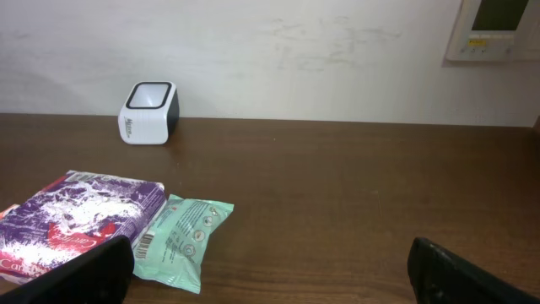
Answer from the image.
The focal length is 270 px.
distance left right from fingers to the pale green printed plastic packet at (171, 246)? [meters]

0.092 m left

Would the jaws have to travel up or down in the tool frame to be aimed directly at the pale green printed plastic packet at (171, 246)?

down

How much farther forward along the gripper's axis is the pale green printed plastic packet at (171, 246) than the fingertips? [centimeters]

approximately 12.6 cm

